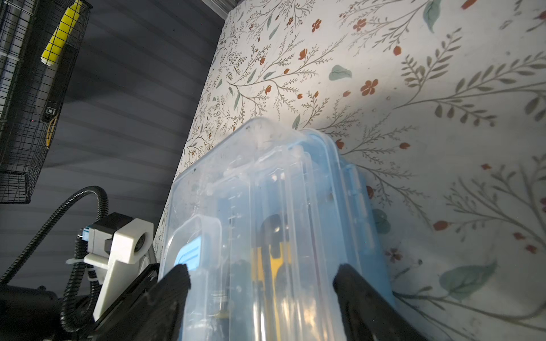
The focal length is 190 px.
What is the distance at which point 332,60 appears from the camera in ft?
0.783

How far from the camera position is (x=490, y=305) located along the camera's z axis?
111 mm

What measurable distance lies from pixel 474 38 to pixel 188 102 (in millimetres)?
615

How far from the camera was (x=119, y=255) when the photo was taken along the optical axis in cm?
18.0

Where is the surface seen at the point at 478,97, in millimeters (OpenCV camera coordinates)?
(151, -45, 134)

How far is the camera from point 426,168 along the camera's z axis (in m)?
0.147

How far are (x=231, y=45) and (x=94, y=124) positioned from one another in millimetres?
400

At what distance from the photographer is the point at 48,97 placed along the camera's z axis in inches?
13.13

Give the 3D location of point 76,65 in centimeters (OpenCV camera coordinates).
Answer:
(-43.6, -22.2, 44.7)

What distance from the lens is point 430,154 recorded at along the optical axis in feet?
0.480

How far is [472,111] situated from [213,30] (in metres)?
0.666

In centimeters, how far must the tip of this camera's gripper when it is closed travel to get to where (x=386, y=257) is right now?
11.6

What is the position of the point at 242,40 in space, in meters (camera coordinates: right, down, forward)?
(-0.049, -0.277, 0.450)

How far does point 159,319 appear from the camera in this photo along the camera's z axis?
70 millimetres

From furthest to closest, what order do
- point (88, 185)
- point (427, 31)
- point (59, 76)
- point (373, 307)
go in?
point (88, 185)
point (59, 76)
point (427, 31)
point (373, 307)

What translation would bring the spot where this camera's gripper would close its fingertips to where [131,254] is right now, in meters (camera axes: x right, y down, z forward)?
(-0.124, 0.028, 0.088)

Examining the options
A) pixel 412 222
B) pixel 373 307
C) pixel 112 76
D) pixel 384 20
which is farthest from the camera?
pixel 112 76

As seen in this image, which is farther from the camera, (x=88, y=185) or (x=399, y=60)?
(x=88, y=185)

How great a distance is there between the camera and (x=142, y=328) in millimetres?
60

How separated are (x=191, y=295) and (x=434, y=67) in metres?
0.309

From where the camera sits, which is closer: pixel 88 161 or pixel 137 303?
pixel 137 303

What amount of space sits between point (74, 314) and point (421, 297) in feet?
1.041

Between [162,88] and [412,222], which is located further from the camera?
[162,88]

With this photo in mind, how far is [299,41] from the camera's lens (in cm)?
29.4

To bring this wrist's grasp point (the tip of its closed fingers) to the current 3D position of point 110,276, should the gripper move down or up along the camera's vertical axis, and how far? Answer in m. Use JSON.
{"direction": "down", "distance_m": 0.048}

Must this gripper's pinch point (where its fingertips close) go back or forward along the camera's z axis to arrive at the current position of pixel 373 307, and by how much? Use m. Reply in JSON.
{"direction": "back", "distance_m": 0.030}

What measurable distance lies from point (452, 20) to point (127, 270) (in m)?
0.370
